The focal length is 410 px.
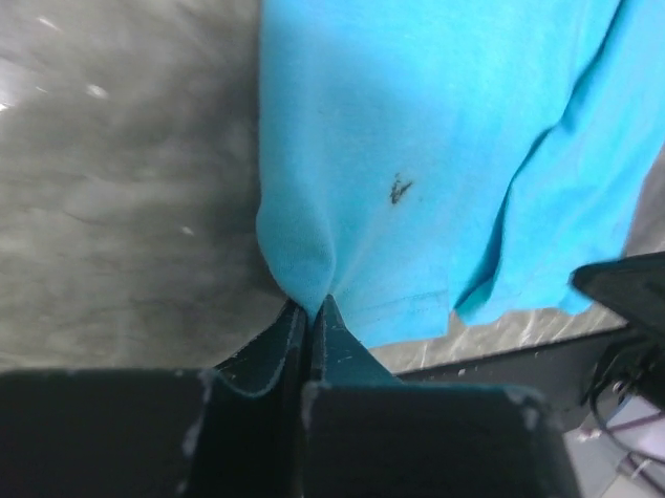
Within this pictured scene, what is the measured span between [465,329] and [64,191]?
0.20 m

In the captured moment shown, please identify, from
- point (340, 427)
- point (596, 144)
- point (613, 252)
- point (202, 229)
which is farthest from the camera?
point (613, 252)

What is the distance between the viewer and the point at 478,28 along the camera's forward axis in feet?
0.45

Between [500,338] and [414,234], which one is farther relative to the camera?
[500,338]

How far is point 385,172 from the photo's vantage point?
0.15 m

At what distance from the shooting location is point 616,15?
0.17 m

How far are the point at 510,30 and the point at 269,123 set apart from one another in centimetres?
9.5

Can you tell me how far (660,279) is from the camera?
207mm

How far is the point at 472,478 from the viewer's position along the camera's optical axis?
1.14 inches

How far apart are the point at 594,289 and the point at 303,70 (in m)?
0.20

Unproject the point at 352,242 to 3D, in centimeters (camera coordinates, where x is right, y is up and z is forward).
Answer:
(0.7, 0.2, 15.0)

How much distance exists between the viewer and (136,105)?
102mm

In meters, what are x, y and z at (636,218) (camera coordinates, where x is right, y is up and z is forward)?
(0.198, 0.020, 0.265)

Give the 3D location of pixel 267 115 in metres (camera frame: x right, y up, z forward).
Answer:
(-0.018, 0.038, 0.117)

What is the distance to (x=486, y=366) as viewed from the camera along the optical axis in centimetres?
26.0

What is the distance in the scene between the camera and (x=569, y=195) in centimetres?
20.5

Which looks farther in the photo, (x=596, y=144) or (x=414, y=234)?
(x=596, y=144)

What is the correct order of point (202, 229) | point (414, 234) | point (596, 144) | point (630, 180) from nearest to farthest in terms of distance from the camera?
point (202, 229)
point (414, 234)
point (596, 144)
point (630, 180)

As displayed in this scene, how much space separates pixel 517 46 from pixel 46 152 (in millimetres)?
155

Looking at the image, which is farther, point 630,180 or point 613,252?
point 613,252

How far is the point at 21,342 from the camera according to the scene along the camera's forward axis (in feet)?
0.38

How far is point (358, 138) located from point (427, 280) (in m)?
0.08

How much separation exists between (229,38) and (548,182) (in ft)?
0.52
